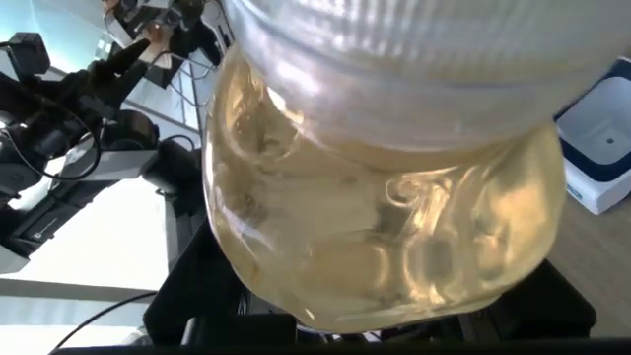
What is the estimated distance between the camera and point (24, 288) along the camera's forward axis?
1.328 metres

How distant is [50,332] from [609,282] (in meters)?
1.767

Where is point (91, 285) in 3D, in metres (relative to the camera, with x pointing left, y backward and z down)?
(1.084, -1.539, 0.528)

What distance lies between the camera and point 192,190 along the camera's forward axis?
587mm

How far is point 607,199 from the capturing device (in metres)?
0.279

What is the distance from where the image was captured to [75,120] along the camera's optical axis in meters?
0.462

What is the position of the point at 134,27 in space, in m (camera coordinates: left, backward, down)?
(0.847, -1.495, -0.698)

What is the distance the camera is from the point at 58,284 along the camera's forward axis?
56.28 inches

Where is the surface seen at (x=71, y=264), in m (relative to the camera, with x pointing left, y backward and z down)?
(1.207, -1.575, 0.438)

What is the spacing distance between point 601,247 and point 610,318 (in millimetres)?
62

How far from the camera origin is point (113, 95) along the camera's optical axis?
47.0 centimetres

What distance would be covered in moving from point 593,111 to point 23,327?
1817 mm

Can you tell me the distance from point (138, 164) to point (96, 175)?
62 millimetres

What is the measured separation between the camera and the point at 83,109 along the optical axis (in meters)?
0.464

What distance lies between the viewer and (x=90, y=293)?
150.8cm

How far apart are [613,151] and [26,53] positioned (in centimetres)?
68.6

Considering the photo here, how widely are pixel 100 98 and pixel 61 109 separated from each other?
0.054 metres

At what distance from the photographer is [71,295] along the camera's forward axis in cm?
144.2
